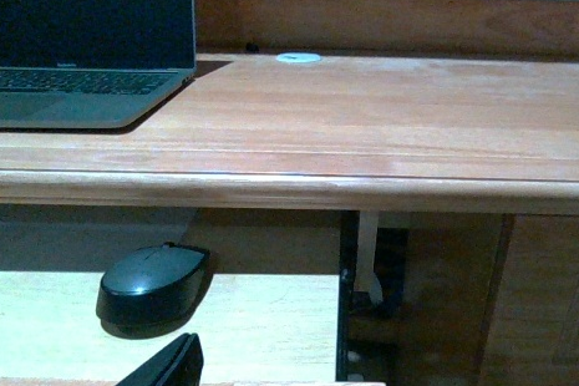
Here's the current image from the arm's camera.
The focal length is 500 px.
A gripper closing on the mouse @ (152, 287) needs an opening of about 6.0cm.
